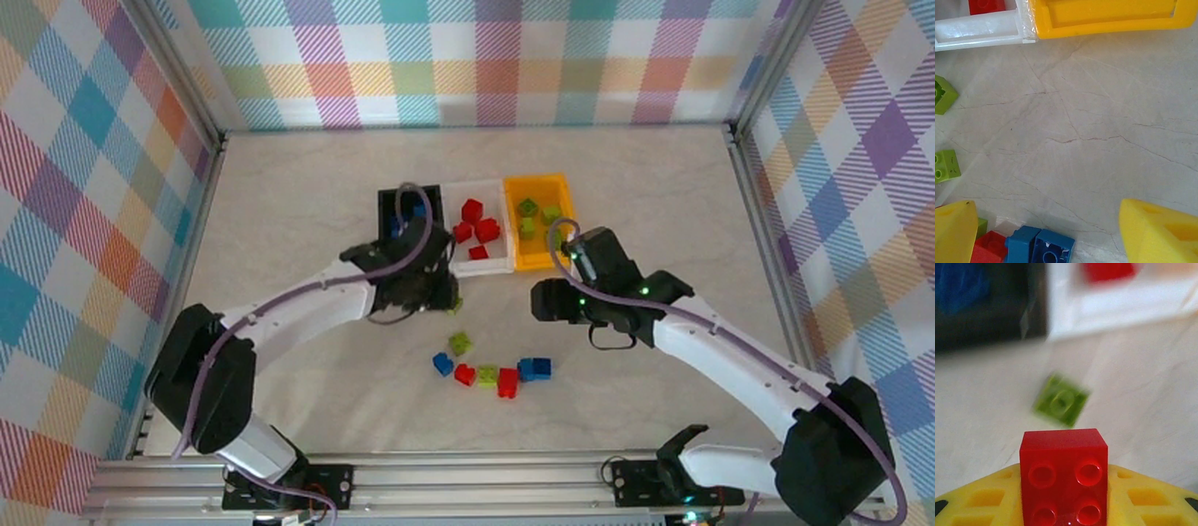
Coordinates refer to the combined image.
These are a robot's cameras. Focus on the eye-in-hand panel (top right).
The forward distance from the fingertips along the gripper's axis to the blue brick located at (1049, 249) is 5.6cm.
